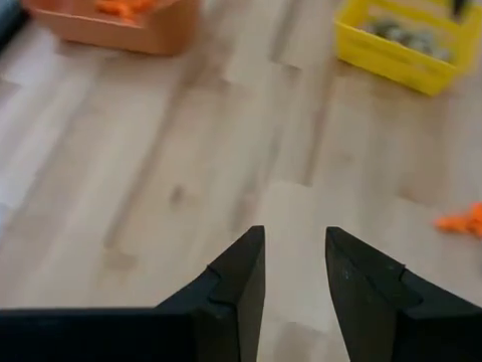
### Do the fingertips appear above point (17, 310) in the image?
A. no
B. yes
B

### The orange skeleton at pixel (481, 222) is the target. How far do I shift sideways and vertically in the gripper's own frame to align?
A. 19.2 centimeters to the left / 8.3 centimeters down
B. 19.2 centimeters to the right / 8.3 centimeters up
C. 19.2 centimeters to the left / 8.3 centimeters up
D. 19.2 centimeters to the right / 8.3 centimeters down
D

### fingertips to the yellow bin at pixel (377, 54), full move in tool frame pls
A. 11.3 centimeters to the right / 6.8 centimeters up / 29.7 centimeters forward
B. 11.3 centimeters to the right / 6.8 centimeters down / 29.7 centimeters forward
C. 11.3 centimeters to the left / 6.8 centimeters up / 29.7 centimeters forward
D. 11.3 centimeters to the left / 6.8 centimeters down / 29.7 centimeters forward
A

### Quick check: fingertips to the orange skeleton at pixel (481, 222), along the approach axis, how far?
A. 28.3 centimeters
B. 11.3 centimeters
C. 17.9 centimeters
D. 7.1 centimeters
C

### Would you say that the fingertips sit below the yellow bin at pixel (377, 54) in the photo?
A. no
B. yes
B

